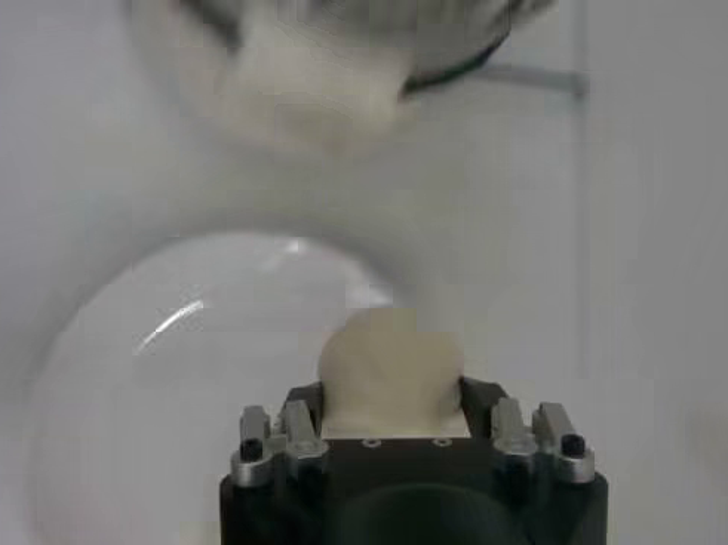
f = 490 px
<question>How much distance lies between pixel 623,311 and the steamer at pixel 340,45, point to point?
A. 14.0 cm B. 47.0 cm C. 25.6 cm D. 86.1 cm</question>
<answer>B. 47.0 cm</answer>
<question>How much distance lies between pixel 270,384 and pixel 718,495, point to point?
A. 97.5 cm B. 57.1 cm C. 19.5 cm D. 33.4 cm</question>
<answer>B. 57.1 cm</answer>
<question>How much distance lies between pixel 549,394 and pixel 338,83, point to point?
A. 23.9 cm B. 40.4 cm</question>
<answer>B. 40.4 cm</answer>
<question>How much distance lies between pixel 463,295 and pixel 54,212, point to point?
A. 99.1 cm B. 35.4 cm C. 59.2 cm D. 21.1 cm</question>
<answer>B. 35.4 cm</answer>
